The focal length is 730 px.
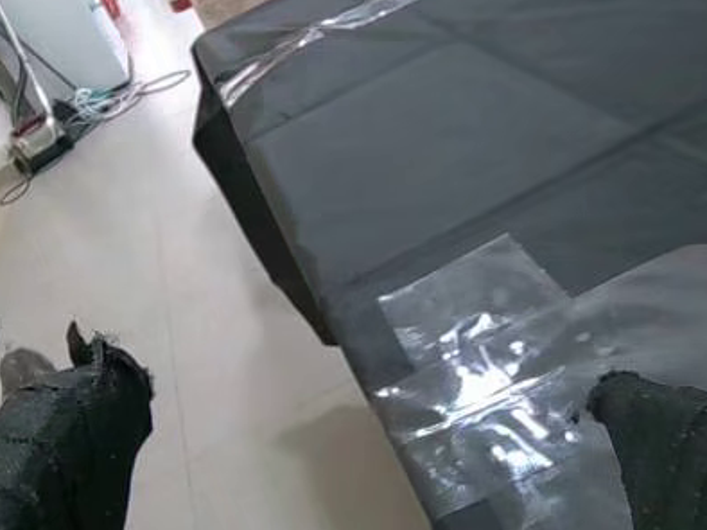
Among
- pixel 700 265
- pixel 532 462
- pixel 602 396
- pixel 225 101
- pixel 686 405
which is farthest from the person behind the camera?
pixel 225 101

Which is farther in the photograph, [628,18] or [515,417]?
[628,18]

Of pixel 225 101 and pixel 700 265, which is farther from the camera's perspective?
pixel 225 101

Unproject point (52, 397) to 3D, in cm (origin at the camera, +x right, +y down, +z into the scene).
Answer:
(-3.4, 1.5, 8.2)

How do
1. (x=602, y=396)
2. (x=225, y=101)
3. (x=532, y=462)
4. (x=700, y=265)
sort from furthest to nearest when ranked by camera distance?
(x=225, y=101), (x=700, y=265), (x=532, y=462), (x=602, y=396)

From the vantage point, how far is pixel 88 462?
3.14 inches

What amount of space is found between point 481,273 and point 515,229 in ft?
0.088

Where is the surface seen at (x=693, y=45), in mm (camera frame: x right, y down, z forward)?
(154, -99, 343)

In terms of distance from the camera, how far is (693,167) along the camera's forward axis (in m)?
0.269

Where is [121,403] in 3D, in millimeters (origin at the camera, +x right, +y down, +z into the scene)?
(-30, 18, 92)

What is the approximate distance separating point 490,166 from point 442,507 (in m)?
0.174

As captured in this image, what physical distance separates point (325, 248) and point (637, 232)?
12.8 centimetres

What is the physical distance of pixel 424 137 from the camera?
0.369 metres

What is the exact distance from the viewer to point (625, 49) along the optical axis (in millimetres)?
368

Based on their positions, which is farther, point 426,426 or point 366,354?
point 366,354

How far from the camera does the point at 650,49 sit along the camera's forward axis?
0.357 meters

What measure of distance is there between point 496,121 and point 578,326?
0.517ft

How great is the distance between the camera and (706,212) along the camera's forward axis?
24.5 cm

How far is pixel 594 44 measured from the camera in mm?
385

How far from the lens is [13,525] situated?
0.208 ft

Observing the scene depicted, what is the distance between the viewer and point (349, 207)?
0.338 metres

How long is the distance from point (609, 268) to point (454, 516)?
0.101 metres

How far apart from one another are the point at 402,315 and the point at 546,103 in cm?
14.8
